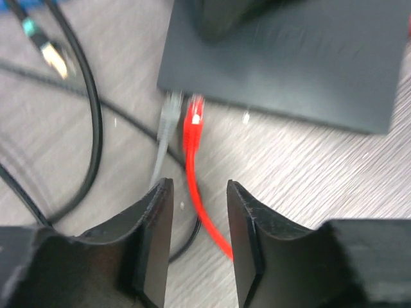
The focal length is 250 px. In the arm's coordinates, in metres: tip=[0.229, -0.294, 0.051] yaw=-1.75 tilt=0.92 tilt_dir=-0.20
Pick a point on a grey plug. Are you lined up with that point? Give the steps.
Grey plug: at (171, 110)
Where the gripper would land, going straight down: (199, 182)
Gap right in the picture: about -0.020 m
Gap up in the picture: about 0.051 m
Picture right, in the arm's axes = (cos(yaw), sin(yaw)) = (cos(-1.75), sin(-1.75)) = (-0.178, -0.984)
Picture up, in the arm's axes = (-sin(yaw), cos(yaw)) = (0.984, -0.178)
Move = gap right * picture right + gap up * picture up = -0.020 * (-0.178, -0.984) + 0.051 * (0.984, -0.178) = (0.054, 0.011) m
Goal = tip + move = (0.229, -0.294) + (0.054, 0.011) = (0.283, -0.283) m
Length of the move = sqrt(0.054^2 + 0.011^2) = 0.055 m
Lined up (within 0.02 m)? 0.055 >= 0.02, so no
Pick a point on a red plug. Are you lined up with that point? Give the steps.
Red plug: at (194, 118)
Where the gripper would land, going straight down: (199, 182)
Gap right in the picture: about -0.004 m
Gap up in the picture: about 0.043 m
Picture right, in the arm's axes = (cos(yaw), sin(yaw)) = (cos(-1.75), sin(-1.75)) = (-0.178, -0.984)
Picture up, in the arm's axes = (-sin(yaw), cos(yaw)) = (0.984, -0.178)
Move = gap right * picture right + gap up * picture up = -0.004 * (-0.178, -0.984) + 0.043 * (0.984, -0.178) = (0.043, -0.004) m
Goal = tip + move = (0.229, -0.294) + (0.043, -0.004) = (0.272, -0.298) m
Length of the move = sqrt(0.043^2 + (-0.004)^2) = 0.043 m
Lined up (within 0.02 m)? 0.043 >= 0.02, so no
